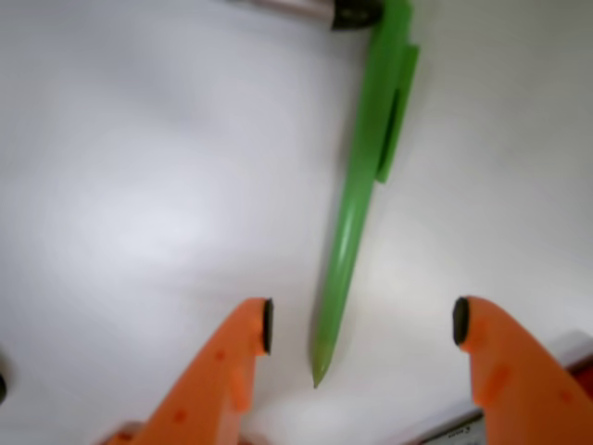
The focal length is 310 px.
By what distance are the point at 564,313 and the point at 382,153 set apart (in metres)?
0.105

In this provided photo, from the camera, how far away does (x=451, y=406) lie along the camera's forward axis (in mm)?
149

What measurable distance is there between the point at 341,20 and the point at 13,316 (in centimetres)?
13.7

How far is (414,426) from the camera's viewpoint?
15.6 cm

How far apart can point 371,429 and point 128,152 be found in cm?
15.9

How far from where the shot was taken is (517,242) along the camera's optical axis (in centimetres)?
10.6

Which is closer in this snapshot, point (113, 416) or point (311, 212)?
point (311, 212)

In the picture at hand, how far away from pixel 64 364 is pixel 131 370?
25mm

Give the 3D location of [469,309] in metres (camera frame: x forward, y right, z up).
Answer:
(0.080, 0.041, -0.020)

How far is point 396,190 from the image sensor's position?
9.5 centimetres

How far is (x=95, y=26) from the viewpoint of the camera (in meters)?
0.070

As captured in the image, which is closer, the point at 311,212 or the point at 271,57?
the point at 271,57

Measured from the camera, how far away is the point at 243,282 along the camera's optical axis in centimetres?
10.7

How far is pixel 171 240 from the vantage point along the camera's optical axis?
97 millimetres

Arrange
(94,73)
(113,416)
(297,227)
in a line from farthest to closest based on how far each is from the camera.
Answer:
(113,416) > (297,227) > (94,73)

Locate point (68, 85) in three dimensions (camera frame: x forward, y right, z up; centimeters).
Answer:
(7.5, -5.7, 3.4)

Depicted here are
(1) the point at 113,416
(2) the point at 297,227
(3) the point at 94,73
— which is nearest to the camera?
(3) the point at 94,73

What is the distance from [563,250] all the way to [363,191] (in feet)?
0.258

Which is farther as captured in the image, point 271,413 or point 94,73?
point 271,413

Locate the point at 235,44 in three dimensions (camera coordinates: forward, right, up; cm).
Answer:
(7.4, -1.7, 4.3)

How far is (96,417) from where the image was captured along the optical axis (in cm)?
13.8

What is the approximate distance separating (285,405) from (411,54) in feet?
0.467

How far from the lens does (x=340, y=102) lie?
0.081 meters
